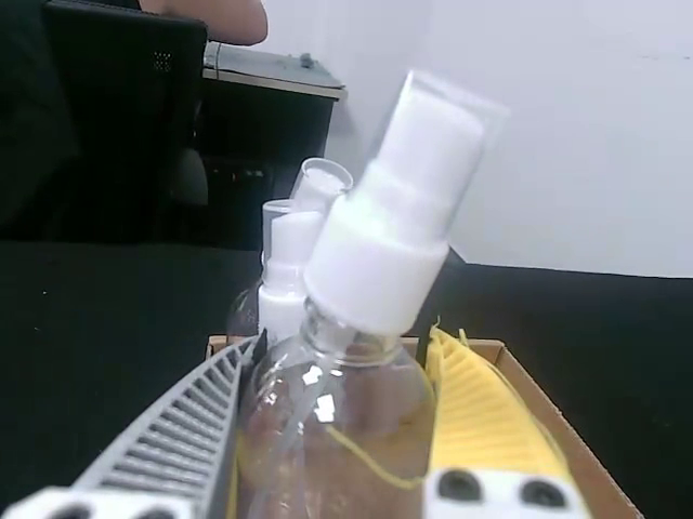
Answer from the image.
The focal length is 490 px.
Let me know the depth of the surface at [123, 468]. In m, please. About 0.081 m.
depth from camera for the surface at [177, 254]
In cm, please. 40.1 cm.
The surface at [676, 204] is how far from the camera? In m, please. 0.716 m, roughly.
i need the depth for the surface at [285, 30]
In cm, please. I'd say 169.5 cm.
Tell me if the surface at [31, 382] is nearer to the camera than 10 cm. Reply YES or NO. NO.
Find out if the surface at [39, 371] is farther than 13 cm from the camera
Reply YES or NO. YES.
